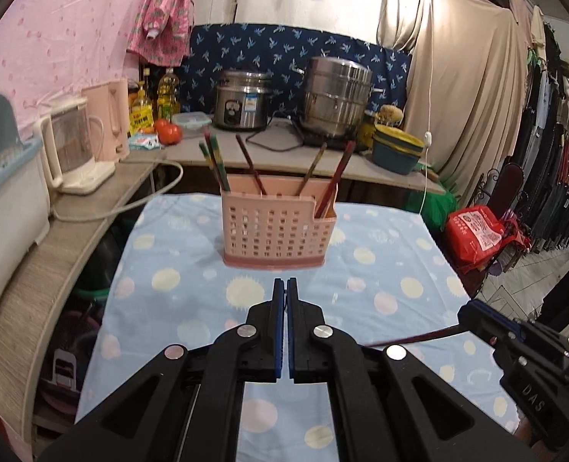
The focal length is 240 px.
The pink slotted utensil holder near (278,224) — depth, in inches?
14.0
The rice cooker near (241,105) — depth, in inches?
32.5
The blue dotted cloth near (381,265) — depth, in inches?
17.7
The tomato near (169,132) — depth, in inches?
27.6
The red bag near (476,235) — depth, in inches?
32.9
